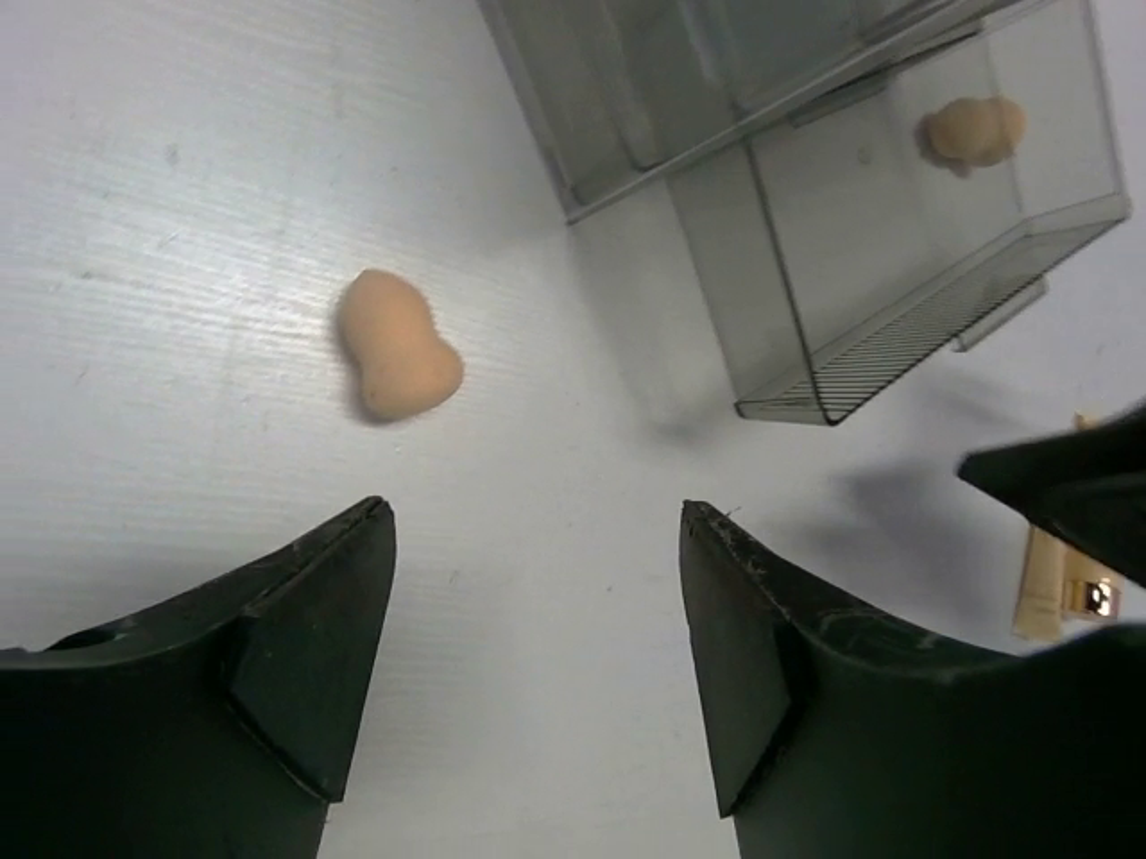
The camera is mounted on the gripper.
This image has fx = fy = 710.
[request] Do you know how wide the sponge is? I need it in cm. No need to be exact.
[reply] Just about 6 centimeters.
[request] Say how far the drawer at (896, 269) is from the sponge at (971, 131). I need it in cm. No need to be exact.
[reply] That's roughly 9 centimeters.
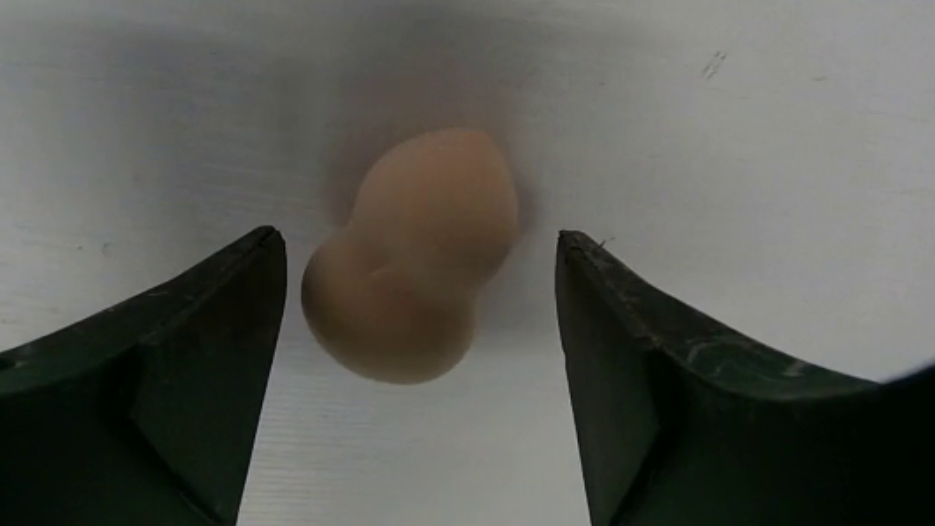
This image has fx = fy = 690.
[request] Do you know how wide the peach sponge is? I need it in cm. No need to be exact.
[reply] Just about 3 centimeters.
